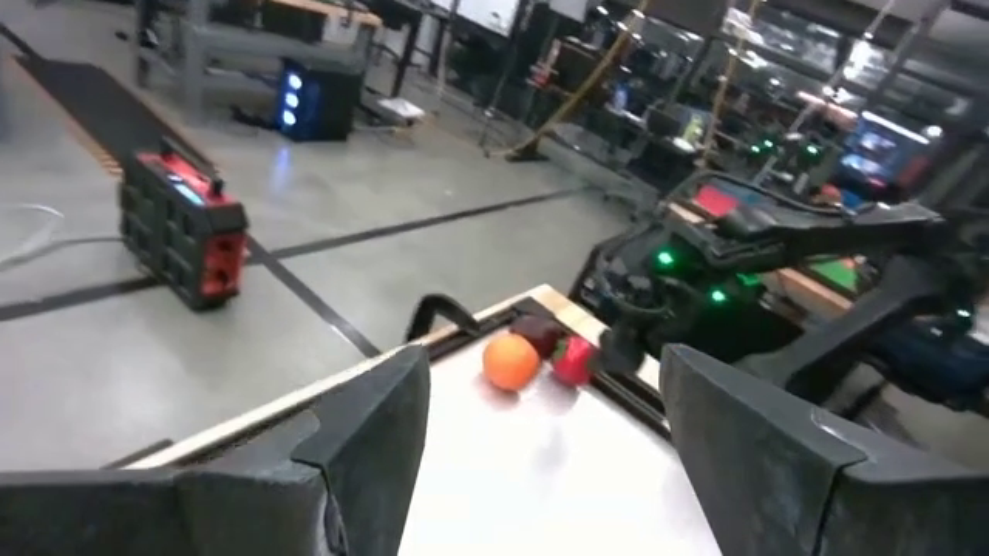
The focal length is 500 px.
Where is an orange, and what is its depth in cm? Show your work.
Position in the image: (513, 362)
Endpoints: (489, 342), (529, 382)
Size in pixels = √((529 - 489)² + (382 - 342)²) = 57 px
Real size ≈ 7.5 cm
Distance from the camera = focal length · real size / size in pixels = 500 · 7.5 / 57 = 65.8 cm
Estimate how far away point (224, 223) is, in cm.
161.2
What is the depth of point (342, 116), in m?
3.521
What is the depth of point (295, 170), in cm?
297.6
